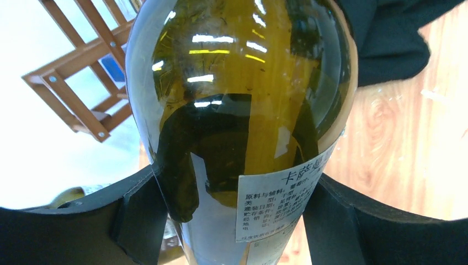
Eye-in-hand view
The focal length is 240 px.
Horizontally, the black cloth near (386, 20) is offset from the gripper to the right.
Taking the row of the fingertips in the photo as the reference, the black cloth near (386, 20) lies above it.
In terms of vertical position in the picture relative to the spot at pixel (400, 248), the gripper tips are further up.
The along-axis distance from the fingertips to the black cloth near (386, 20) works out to 19.1 cm.
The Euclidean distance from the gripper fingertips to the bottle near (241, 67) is 10.1 cm.
